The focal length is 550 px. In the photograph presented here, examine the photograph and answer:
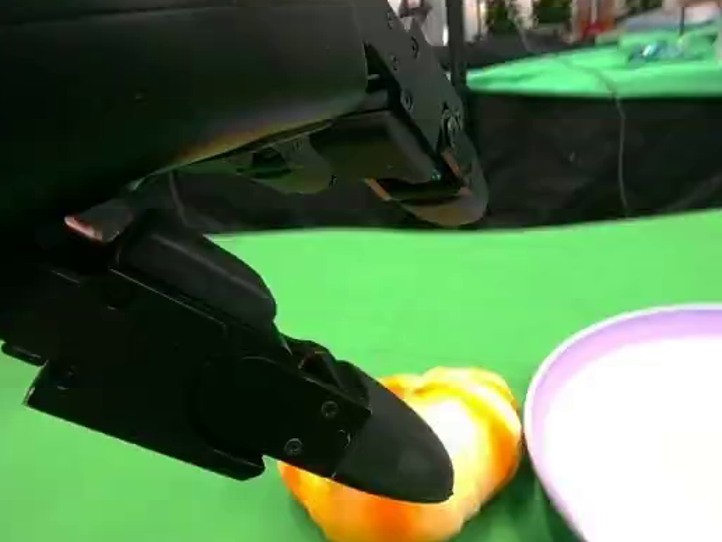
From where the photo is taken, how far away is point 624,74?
79.0cm

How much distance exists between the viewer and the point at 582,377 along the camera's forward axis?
10.88 inches

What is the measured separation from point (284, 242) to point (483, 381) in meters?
0.368

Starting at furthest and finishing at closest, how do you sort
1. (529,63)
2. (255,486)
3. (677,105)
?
1. (529,63)
2. (677,105)
3. (255,486)

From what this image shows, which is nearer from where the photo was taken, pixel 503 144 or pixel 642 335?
pixel 642 335

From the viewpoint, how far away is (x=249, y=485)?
0.260 meters

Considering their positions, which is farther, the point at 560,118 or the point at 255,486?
the point at 560,118

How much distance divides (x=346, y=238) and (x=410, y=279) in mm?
138

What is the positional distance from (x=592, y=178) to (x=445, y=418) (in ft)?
2.373

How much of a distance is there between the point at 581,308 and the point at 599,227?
16.2 cm

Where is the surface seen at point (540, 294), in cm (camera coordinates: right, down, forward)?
(12.9, 1.7, 39.1)

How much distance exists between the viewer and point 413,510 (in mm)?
195

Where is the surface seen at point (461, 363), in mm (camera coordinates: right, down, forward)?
(59, 55, 326)

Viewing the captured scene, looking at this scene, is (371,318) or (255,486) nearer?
(255,486)

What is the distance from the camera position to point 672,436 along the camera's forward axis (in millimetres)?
240

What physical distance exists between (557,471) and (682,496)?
1.86 inches

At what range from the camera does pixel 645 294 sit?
36.7cm

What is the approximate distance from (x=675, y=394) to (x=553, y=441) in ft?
0.242

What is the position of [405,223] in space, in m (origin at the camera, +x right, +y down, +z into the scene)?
(0.073, -0.079, 0.906)

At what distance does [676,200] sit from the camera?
2.667ft

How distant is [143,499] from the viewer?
0.262 metres

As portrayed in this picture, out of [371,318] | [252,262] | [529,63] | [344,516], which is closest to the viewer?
[344,516]

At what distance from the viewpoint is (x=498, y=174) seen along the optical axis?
0.864 m
